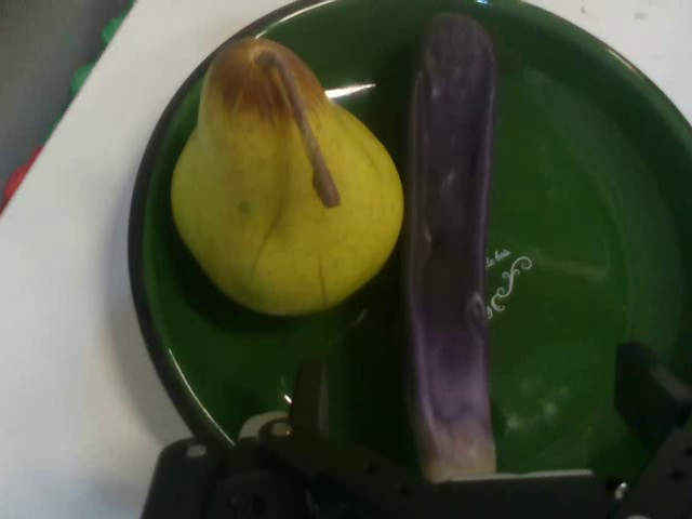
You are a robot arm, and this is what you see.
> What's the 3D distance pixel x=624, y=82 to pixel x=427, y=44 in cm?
8.6
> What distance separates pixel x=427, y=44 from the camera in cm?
25.2
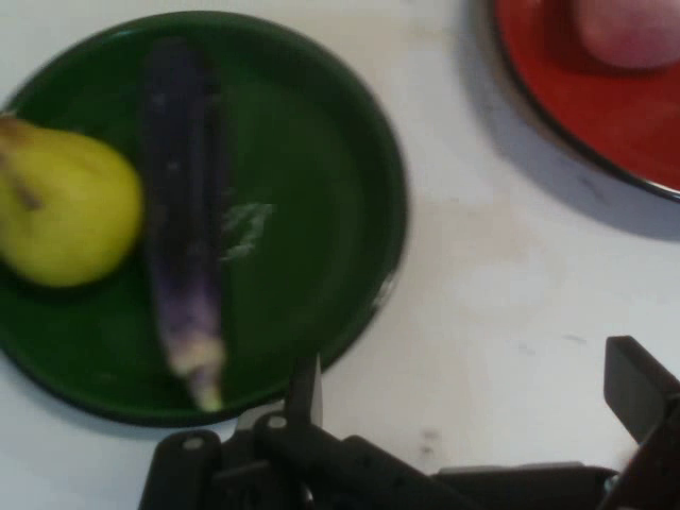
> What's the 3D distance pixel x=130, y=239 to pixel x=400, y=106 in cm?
16.8
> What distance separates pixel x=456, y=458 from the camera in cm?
30.4
